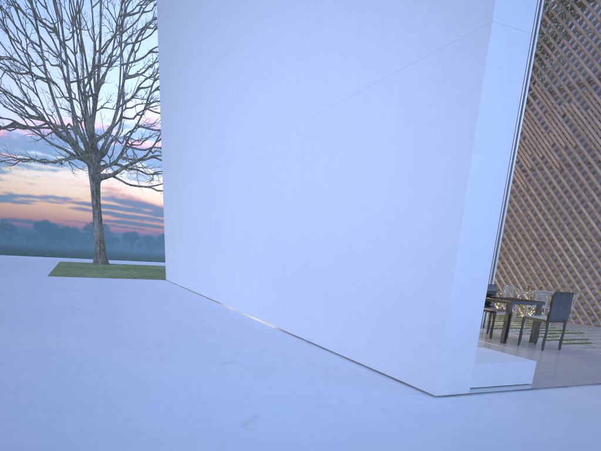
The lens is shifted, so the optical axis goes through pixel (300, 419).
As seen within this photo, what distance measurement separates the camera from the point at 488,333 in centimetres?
424

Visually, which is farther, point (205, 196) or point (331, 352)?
point (205, 196)

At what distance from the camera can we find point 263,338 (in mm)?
3394

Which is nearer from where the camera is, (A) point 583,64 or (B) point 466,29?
(B) point 466,29

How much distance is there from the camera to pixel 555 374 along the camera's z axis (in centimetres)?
272

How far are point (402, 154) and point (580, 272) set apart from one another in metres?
4.19

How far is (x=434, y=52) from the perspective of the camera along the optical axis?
1.99 meters

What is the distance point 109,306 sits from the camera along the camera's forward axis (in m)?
4.65

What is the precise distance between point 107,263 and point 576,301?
1215cm

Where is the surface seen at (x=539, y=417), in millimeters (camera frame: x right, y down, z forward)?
(971, -10, 1966)

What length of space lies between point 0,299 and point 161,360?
3116mm

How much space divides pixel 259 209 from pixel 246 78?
1104mm

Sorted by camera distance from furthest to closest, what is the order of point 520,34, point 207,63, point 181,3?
point 181,3
point 207,63
point 520,34

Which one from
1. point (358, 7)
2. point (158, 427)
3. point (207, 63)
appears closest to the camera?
point (158, 427)

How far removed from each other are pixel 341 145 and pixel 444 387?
1564 mm

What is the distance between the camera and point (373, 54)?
2372mm

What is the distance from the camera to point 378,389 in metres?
2.24

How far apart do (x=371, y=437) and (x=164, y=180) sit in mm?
7994

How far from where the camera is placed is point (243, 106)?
416cm

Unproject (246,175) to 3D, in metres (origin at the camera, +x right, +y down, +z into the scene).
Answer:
(-0.48, -2.14, 4.25)

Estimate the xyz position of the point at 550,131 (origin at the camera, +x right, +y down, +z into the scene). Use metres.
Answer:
(2.86, -3.31, 5.54)

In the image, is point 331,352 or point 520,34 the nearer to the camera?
point 520,34

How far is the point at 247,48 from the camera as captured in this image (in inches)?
156
